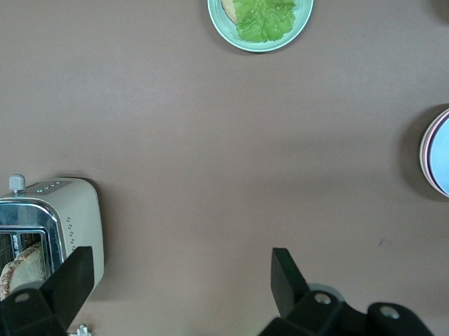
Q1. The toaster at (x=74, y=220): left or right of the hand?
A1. Left!

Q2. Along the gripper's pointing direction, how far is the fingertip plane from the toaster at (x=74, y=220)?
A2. 14.4 in in the pointing direction.

